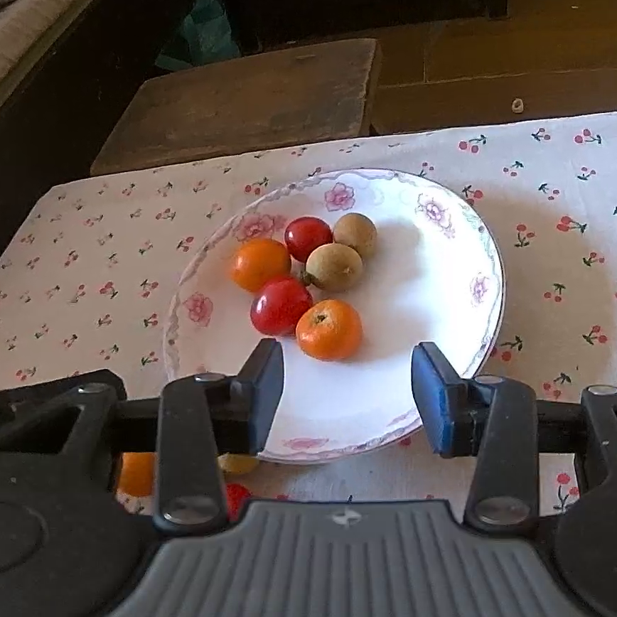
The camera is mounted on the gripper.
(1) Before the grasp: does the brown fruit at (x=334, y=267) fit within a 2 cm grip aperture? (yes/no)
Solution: No.
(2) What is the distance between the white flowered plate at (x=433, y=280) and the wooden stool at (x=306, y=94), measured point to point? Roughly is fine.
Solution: Estimated: 24 cm.
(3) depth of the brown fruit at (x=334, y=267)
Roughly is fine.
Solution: It's roughly 29 cm from the lens.
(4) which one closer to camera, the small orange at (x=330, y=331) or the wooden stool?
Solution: I'd say the small orange.
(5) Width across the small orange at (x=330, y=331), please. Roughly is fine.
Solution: 3 cm or so.
